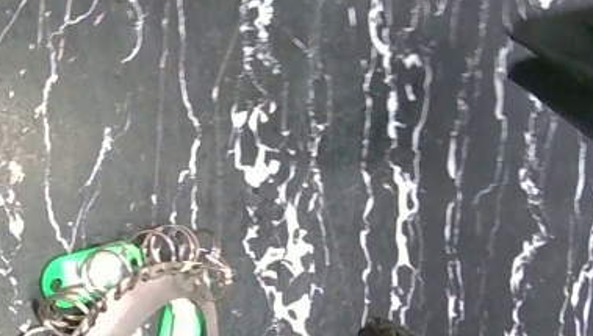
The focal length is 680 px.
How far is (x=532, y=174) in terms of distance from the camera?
22.52 inches

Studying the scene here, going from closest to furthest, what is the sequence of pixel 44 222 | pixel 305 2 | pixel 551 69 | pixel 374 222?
pixel 44 222, pixel 305 2, pixel 374 222, pixel 551 69

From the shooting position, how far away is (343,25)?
0.408 metres

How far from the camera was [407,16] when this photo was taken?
0.454m

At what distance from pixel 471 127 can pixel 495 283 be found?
4.70 inches

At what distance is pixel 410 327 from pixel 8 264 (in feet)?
0.926

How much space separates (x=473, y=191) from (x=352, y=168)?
132 millimetres

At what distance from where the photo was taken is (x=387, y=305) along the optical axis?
17.15 inches

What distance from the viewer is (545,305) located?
0.591 m

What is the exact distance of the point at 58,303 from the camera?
0.267m

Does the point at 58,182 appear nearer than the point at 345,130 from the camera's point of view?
Yes

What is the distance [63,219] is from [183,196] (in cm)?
6.5

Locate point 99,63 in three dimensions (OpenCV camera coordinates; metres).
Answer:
(-0.085, -0.045, 0.288)

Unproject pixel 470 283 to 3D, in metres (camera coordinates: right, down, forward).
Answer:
(0.120, 0.084, 0.506)

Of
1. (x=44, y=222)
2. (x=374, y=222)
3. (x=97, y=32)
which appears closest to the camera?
(x=44, y=222)

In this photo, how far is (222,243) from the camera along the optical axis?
0.337 m

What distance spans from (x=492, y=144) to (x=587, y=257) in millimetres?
191

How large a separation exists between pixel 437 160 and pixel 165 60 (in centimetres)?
22.7

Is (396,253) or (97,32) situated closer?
(97,32)

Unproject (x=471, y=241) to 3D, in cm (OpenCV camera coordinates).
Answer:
(12.1, 5.4, 50.8)

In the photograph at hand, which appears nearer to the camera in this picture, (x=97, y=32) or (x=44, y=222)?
(x=44, y=222)

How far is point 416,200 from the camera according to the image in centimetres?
45.9

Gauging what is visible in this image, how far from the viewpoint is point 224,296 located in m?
0.337
